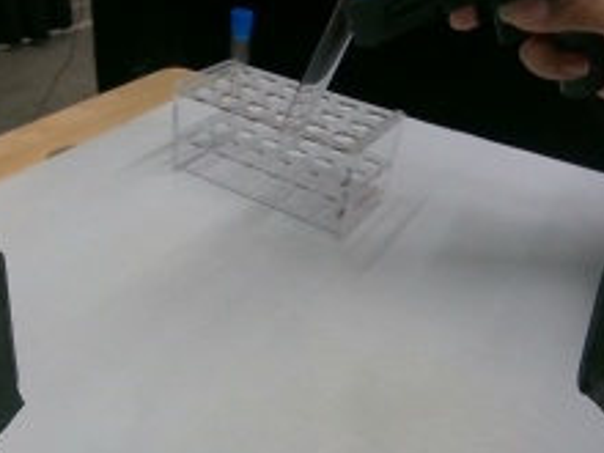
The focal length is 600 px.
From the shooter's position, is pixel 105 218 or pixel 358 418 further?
pixel 105 218

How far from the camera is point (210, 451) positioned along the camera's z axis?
272mm

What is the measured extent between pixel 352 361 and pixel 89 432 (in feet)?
0.478

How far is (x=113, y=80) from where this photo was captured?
1.599 meters

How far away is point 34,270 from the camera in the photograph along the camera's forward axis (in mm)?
361

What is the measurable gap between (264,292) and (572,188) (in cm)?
31.3

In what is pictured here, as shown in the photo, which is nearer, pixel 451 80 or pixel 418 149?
pixel 418 149

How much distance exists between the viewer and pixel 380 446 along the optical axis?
0.950 ft

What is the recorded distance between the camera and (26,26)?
241.1 cm

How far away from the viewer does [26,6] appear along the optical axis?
2.367 m

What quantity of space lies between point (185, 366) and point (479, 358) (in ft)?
0.550

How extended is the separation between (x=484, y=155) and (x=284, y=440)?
0.377m

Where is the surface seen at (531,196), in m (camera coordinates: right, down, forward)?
(0.189, -0.024, 0.519)

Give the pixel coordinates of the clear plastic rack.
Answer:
(284, 149)

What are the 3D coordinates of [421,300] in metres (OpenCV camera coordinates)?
(0.075, 0.048, 0.387)

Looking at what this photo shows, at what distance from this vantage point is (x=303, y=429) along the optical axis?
0.955ft

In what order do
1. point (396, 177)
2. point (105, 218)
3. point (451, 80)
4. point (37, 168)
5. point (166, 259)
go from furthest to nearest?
point (451, 80) → point (396, 177) → point (37, 168) → point (105, 218) → point (166, 259)

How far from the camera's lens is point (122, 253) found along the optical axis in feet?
1.268
